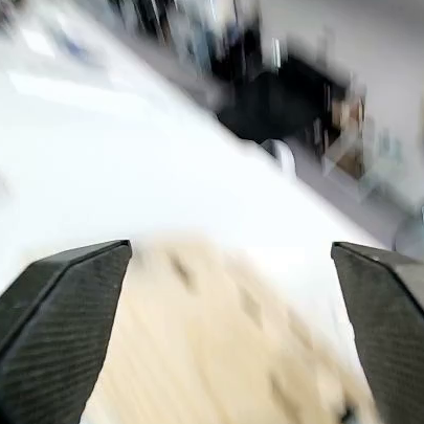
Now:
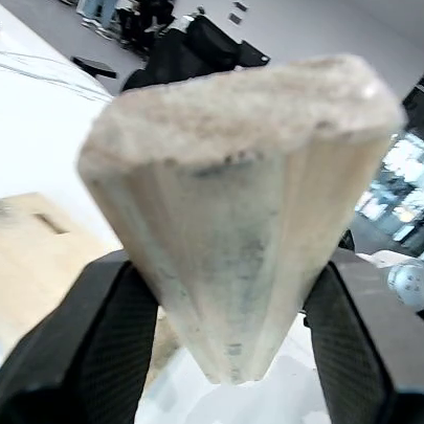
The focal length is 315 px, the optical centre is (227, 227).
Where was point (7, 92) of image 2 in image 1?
[107, 106]
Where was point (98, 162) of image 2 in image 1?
moved
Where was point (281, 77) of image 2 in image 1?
moved
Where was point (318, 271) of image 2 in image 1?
on the gripper
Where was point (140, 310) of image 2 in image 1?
on the gripper
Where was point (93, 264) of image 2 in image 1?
on the gripper
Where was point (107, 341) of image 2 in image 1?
on the gripper
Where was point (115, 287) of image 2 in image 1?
on the gripper
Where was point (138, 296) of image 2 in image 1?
on the gripper
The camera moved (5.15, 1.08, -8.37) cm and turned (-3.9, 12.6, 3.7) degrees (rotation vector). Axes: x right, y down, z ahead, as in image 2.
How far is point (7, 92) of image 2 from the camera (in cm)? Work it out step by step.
Match in image 1: (107, 106)
Lens distortion: small
With the camera's turn undone = (107, 106) rotated by (3.9, -12.6, -3.7) degrees = (3, 75)
Parallax in y = 75 - 92 = -17 px
Pixels from centre = 75 - 227 = -152 px
Depth = (focal length * move down - pixels from centre * move ahead) / parallax = (315 * 1.08 - (-152) * (-8.37)) / (-17) = (340.2 - 1272.24) / (-17) = -932.04 / (-17) = 54.8 cm
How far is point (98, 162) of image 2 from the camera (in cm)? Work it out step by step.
Match in image 1: it moved, so can't triangulate
Depth: about 4.8 cm
